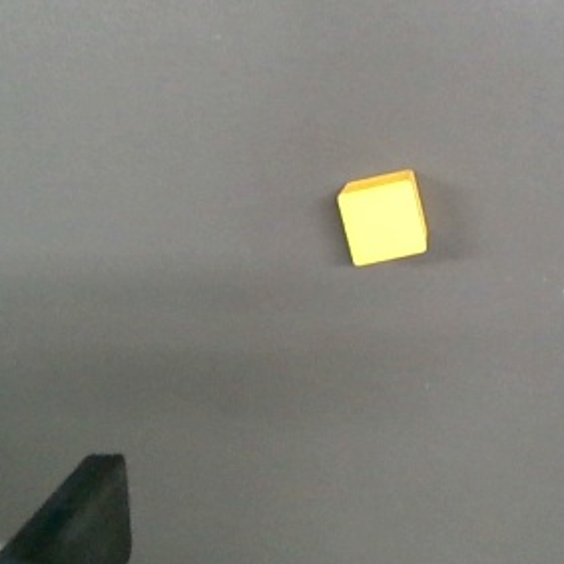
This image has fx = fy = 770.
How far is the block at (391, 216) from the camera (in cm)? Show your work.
Physical size ≈ 5.7 cm
Edges: (342, 228), (426, 209)
Size in the image = √((426 − 342)² + (228 − 209)²) = 86 px
Depth = focal length × physical size ÷ size in the image = 770 × 5.7 ÷ 86 = 51.0 cm
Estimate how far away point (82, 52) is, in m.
0.551
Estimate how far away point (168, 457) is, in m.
0.607
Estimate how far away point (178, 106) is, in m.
0.555
